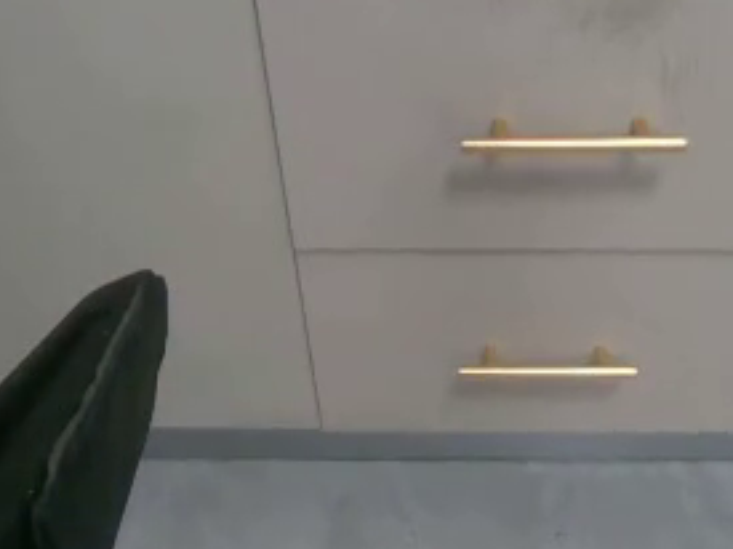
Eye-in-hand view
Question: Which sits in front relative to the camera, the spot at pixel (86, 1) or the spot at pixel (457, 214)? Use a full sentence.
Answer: Measured from the camera, the closer of the spot at pixel (86, 1) and the spot at pixel (457, 214) is the spot at pixel (86, 1).

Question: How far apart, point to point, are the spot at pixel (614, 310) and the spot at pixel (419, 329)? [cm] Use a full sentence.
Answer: The estimated distance from the spot at pixel (419, 329) to the spot at pixel (614, 310) is 16.4 cm.

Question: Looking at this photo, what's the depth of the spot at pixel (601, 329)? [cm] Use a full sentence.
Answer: Measured from the camera, the spot at pixel (601, 329) is 72.7 cm away.

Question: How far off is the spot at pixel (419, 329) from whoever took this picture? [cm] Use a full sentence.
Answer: The spot at pixel (419, 329) appears at a camera distance of 73.8 cm.

